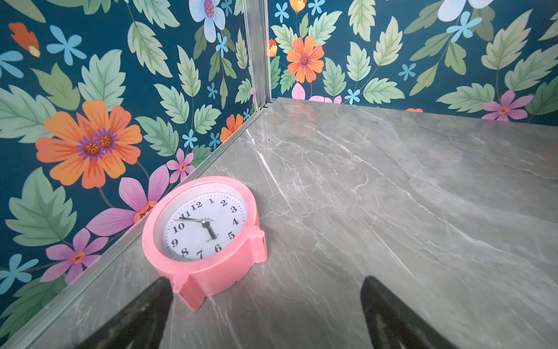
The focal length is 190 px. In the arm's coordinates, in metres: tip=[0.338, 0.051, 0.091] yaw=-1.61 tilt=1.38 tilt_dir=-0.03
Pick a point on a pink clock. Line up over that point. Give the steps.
Pink clock: pixel (205, 232)
Going straight down, the gripper lands at: (275, 340)
Offset right in the image ≈ -0.062 m
Offset up in the image ≈ 0.068 m
Image right, in the arm's axes = (cos(yaw), sin(yaw)) = (cos(-1.61), sin(-1.61)) = (-0.039, -0.999)
Image up, in the arm's axes = (-sin(yaw), cos(yaw)) = (0.999, -0.039)
Move = offset right * image right + offset up * image up = -0.062 * (-0.039, -0.999) + 0.068 * (0.999, -0.039) = (0.070, 0.059) m
Target = tip + move = (0.338, 0.051) + (0.070, 0.059) = (0.408, 0.110) m
Distance to move = sqrt(0.070^2 + 0.059^2) = 0.092 m
Lined up to begin with (within 0.02 m)? 0.092 >= 0.02, so no
